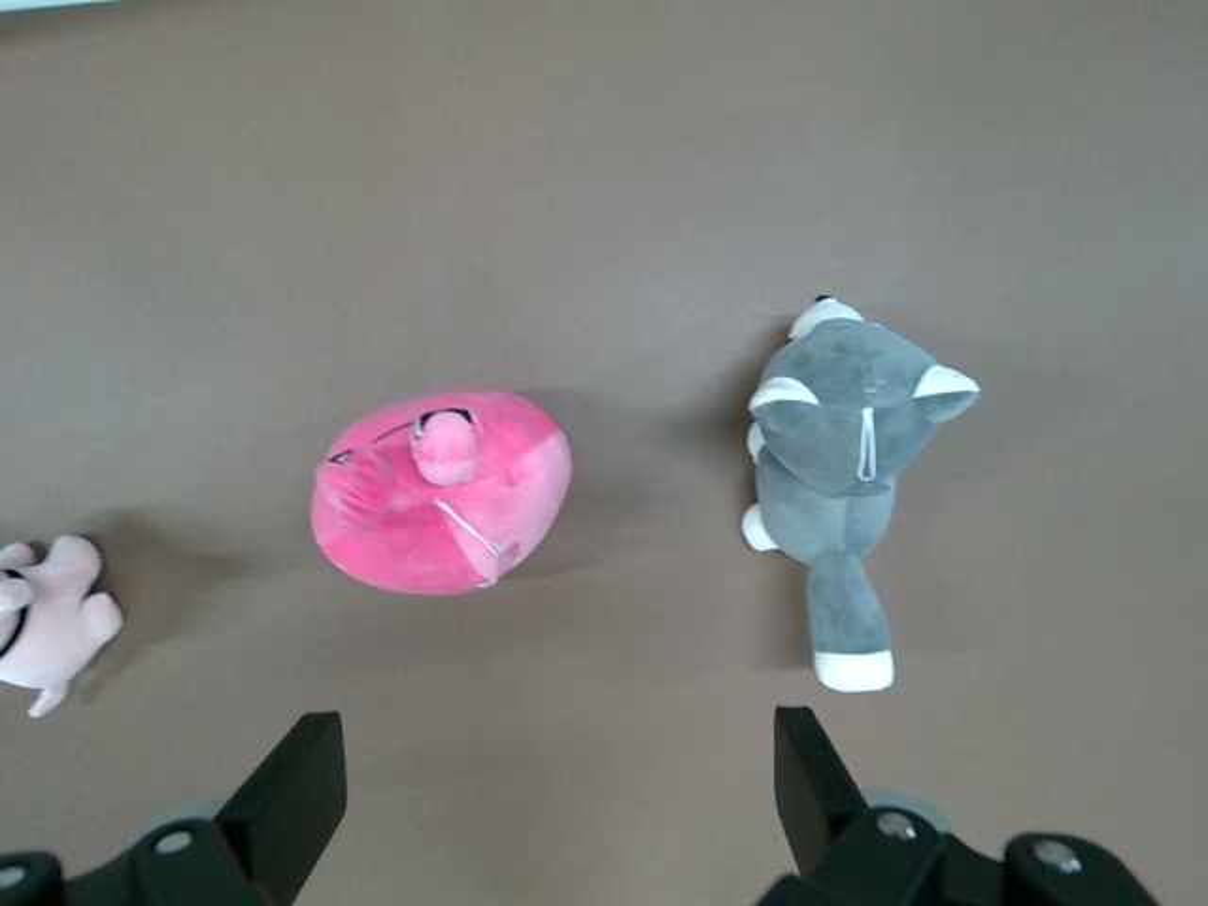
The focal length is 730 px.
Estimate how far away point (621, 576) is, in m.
0.617
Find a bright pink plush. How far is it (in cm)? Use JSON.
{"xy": [446, 495], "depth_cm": 46.0}
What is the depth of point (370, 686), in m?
0.632
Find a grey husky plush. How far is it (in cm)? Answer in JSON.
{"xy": [850, 472], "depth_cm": 46.9}
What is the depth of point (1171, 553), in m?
0.600
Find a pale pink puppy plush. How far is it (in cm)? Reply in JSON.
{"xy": [48, 621], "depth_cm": 56.9}
